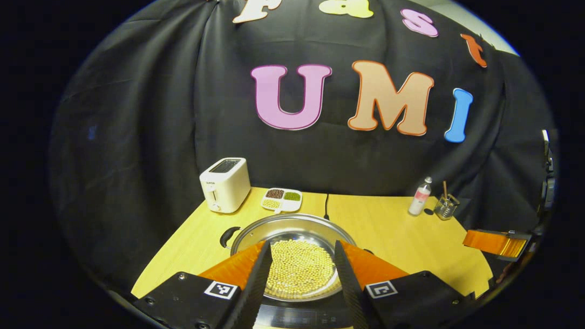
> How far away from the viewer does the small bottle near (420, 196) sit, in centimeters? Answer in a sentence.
The distance between the lens and the small bottle near (420, 196) is 50.9 cm.
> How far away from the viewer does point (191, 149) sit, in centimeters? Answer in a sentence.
The distance between the lens and point (191, 149) is 65.4 cm.
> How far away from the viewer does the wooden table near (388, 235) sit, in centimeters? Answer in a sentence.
The distance between the lens and the wooden table near (388, 235) is 46.6 cm.
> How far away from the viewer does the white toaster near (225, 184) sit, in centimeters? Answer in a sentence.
The distance between the lens and the white toaster near (225, 184) is 51.2 cm.
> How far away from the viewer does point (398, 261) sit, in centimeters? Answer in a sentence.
The distance between the lens and point (398, 261) is 35.2 cm.
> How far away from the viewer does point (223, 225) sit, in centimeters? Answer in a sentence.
The distance between the lens and point (223, 225) is 51.6 cm.
